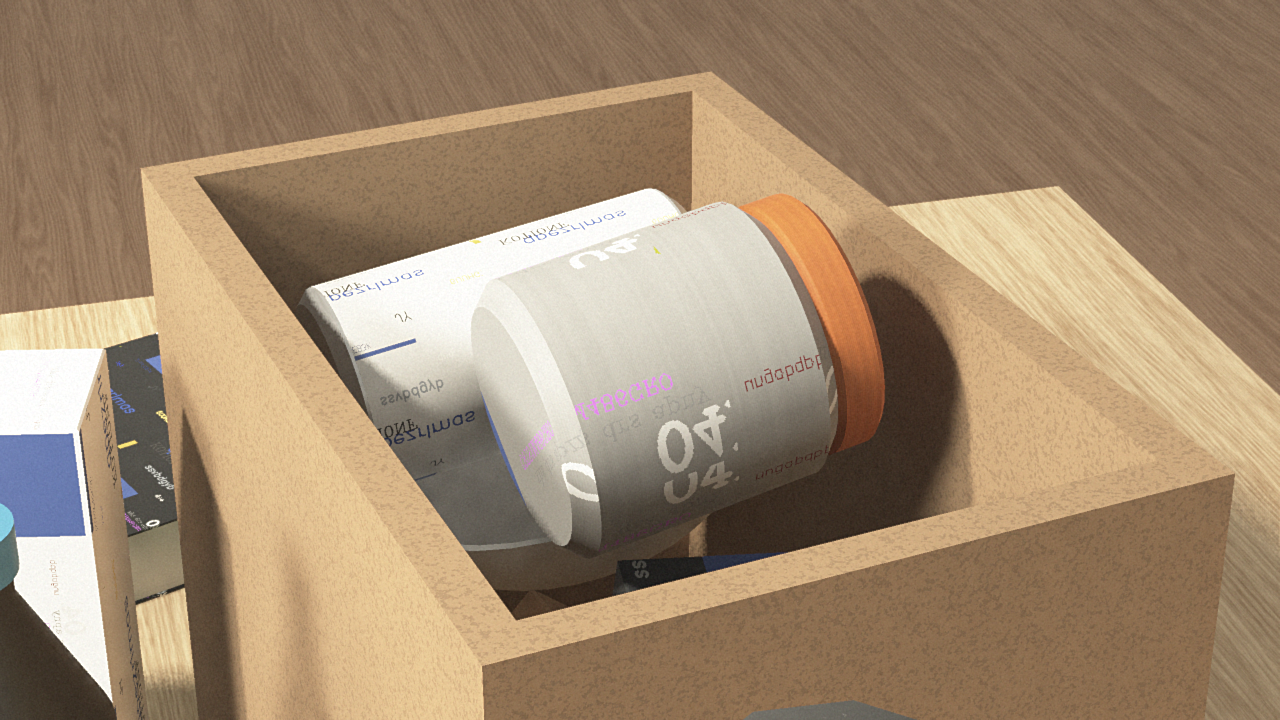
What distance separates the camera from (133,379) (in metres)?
1.061

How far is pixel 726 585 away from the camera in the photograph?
1.887 feet

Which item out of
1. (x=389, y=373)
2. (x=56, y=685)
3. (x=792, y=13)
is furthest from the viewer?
(x=792, y=13)

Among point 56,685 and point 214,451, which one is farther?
point 214,451

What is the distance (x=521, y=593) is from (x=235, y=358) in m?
0.222

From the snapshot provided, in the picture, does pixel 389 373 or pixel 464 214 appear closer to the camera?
pixel 389 373

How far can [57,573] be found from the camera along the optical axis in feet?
2.480

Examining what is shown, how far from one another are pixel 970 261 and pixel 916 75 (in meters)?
1.977

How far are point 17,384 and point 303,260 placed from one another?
0.341ft

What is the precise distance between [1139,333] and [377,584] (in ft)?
2.060

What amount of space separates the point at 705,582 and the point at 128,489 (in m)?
0.458

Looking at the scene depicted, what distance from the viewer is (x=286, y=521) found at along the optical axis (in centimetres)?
69.7

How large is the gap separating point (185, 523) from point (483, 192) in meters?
0.150

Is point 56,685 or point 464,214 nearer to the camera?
point 56,685

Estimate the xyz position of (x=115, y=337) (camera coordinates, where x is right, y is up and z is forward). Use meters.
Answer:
(-0.245, 0.010, 1.165)

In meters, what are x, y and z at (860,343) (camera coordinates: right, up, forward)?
(0.061, 0.005, 0.685)

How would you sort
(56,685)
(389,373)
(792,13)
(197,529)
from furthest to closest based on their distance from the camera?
1. (792,13)
2. (197,529)
3. (389,373)
4. (56,685)

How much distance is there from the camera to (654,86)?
84.9 centimetres

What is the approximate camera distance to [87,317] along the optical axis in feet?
3.882

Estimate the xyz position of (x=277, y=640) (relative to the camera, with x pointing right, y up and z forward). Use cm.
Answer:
(-10.7, -8.3, 73.9)

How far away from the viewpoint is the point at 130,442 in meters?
1.013

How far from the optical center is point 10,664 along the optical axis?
62.4 centimetres

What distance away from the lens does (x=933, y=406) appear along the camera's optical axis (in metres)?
0.730
